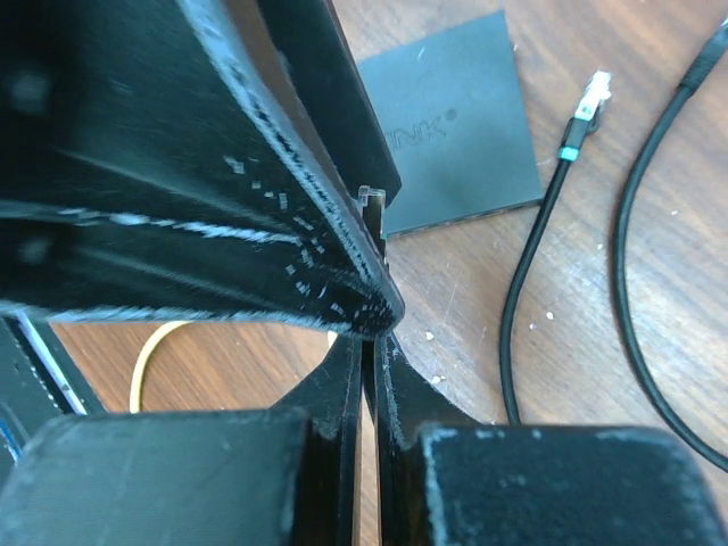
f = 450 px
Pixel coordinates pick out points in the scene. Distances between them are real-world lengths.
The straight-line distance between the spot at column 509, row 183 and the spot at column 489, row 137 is 2.6 cm.
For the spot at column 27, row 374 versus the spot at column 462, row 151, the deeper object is the spot at column 27, row 374.
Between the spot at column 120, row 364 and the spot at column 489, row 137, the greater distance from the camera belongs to the spot at column 120, row 364.
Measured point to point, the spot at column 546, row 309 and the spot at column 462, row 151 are 9.6 cm apart.
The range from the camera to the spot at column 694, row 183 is 21.9 cm.
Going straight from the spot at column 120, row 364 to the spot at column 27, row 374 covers 9.9 cm.
